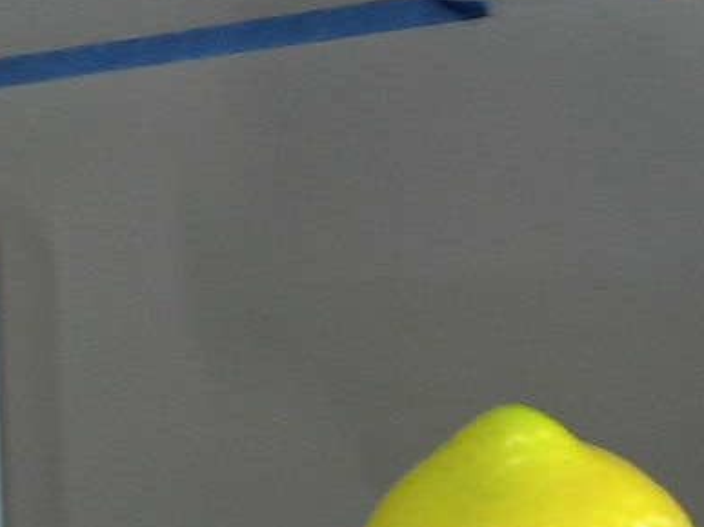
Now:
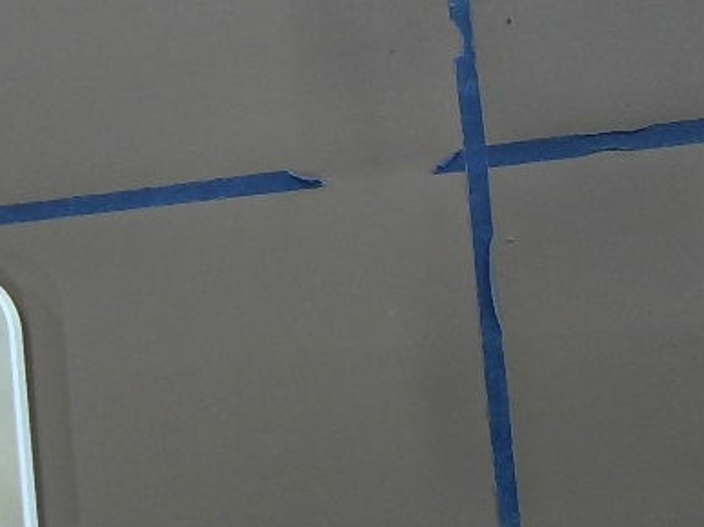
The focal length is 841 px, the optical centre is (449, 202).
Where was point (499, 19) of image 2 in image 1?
out of view
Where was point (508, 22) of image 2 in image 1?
out of view
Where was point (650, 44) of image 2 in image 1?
out of view
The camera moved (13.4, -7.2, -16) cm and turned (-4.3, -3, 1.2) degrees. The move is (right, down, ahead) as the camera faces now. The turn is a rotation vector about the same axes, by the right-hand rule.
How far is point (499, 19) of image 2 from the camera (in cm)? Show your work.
Same point in image 1: out of view, so can't triangulate
Estimated depth ~ 36.9 cm
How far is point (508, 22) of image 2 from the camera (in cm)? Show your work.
Same point in image 1: out of view, so can't triangulate
Estimated depth ~ 36.8 cm
